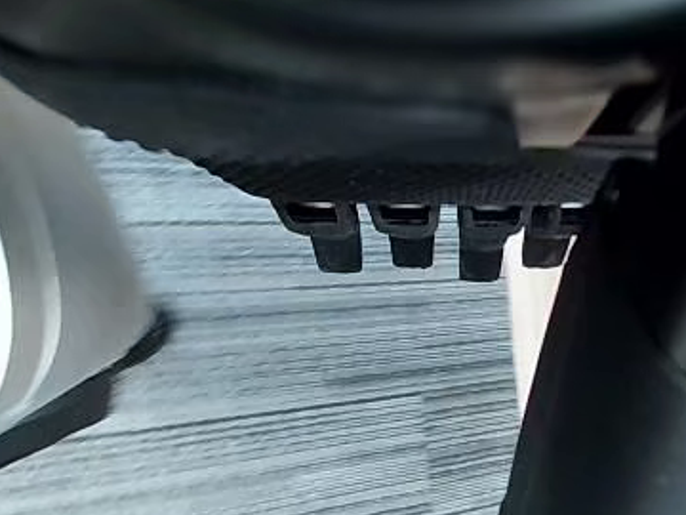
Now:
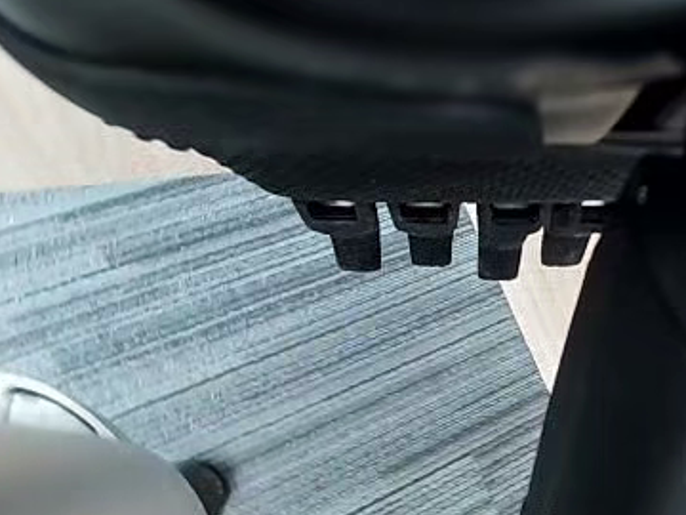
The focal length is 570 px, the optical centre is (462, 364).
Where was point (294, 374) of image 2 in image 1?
[273, 251]
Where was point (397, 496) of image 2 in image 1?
[335, 410]
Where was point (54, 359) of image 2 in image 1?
hidden
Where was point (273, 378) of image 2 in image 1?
[251, 247]
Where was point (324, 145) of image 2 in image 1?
on the gripper
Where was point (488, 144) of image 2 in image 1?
on the gripper
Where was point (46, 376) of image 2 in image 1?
hidden
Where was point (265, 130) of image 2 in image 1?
on the gripper
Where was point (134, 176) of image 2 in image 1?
out of view
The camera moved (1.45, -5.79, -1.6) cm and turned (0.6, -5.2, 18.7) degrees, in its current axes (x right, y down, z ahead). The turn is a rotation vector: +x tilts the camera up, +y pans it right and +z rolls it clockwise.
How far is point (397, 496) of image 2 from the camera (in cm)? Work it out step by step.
Match in image 1: (335, 410)
Lens distortion: small
With the camera's turn undone = (335, 410) rotated by (-0.6, 5.2, -18.7) degrees = (409, 445)
Shift in y = 445 - 496 = -51 px
Pixels from centre = 445 - 364 = 81 px
Depth = (focal length × move down - pixels from centre × move ahead) / shift = (570 × (-5.79) - 81 × (-1.6)) / (-51) = (-3300.3 - (-129.6)) / (-51) = -3170.7 / (-51) = 62.2 cm
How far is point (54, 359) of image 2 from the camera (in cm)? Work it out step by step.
Match in image 1: hidden, so can't triangulate
Depth by eye ≈ 53.5 cm
